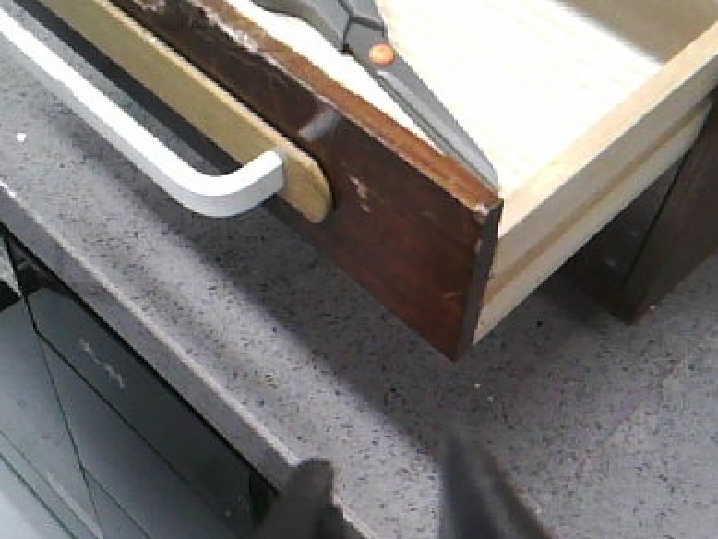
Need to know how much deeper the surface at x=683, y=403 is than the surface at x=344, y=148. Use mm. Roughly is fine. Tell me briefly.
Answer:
Relative to the surface at x=344, y=148, the surface at x=683, y=403 is further back by 151 mm.
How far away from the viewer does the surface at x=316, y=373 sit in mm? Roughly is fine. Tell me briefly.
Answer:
In this image, the depth of the surface at x=316, y=373 is roughly 416 mm.
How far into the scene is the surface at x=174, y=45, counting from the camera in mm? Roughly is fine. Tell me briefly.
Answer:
The range from the camera to the surface at x=174, y=45 is 312 mm.
